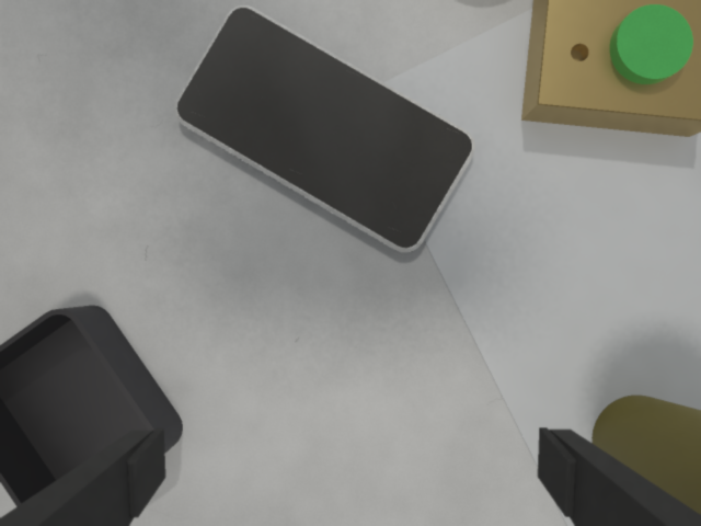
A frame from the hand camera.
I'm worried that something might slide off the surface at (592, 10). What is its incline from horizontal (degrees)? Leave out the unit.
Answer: 0
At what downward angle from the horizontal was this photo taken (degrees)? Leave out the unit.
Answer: 88
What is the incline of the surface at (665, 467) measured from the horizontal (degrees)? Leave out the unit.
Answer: 85
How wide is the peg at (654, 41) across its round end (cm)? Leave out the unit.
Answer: 3.4
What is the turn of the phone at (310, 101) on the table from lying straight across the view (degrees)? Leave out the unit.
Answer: 31
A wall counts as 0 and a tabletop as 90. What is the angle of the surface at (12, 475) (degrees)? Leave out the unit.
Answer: 0
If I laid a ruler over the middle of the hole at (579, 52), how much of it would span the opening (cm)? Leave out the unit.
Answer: 0.8
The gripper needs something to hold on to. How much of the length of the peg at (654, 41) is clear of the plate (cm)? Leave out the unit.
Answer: 0.7
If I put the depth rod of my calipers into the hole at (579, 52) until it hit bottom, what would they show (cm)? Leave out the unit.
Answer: 0.7
